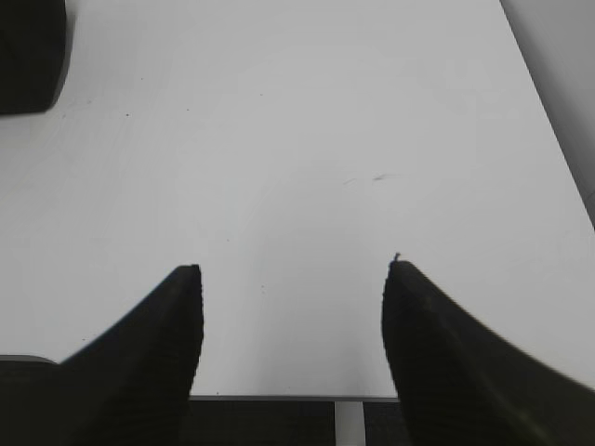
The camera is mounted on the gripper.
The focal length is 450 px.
The spot at x=430, y=353 to the spot at x=193, y=251, how far in metres? Use a full sentence.
=> From the spot at x=430, y=353 to the spot at x=193, y=251 it is 0.282 m.
The spot at x=72, y=33 to the spot at x=321, y=251, how far in metres? Use a full sentence.
=> From the spot at x=72, y=33 to the spot at x=321, y=251 it is 0.347 m.
The spot at x=548, y=210 to the spot at x=104, y=324, how far in metres? Use a full sentence.
=> From the spot at x=548, y=210 to the spot at x=104, y=324 it is 0.358 m.
Which of the spot at x=321, y=251 and the spot at x=430, y=353 is at the front, depth-wise? Use a full sentence.
=> From the camera's viewpoint, the closer of the spot at x=321, y=251 and the spot at x=430, y=353 is the spot at x=430, y=353.
